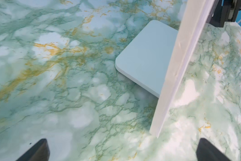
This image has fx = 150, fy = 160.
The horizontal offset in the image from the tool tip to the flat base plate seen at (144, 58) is 4.2 cm to the right.
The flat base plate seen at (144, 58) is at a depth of 25.3 cm.
